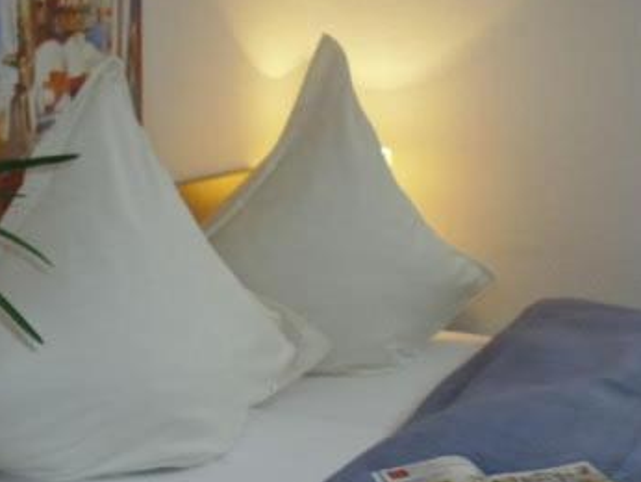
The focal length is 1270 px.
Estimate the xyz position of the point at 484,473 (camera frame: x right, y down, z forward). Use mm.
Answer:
(252, 357, 1941)

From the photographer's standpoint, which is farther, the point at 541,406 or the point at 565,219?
the point at 565,219

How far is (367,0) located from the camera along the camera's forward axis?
4.02m

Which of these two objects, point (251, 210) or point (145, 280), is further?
point (251, 210)

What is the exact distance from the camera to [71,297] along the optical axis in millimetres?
2021

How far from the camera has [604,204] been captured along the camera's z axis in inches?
152

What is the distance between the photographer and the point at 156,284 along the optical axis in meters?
2.14

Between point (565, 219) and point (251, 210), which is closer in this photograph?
point (251, 210)

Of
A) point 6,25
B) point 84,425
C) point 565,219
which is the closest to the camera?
point 84,425

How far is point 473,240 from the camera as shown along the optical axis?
400cm

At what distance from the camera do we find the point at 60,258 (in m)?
2.05

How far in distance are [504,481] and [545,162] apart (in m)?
2.15

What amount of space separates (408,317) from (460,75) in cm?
135

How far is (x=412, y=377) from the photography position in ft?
8.86

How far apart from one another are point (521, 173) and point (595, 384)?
1637 mm

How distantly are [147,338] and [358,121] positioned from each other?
42.1 inches

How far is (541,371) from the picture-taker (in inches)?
97.7

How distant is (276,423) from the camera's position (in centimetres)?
233

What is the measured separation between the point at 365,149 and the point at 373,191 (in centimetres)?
11

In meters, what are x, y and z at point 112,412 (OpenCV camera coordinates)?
(-0.33, 0.27, 1.99)

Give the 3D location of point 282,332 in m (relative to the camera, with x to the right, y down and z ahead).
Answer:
(-0.07, 0.18, 2.50)

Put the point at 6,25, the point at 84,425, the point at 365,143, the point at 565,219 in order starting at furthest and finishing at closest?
the point at 565,219
the point at 365,143
the point at 6,25
the point at 84,425

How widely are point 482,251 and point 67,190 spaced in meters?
2.11
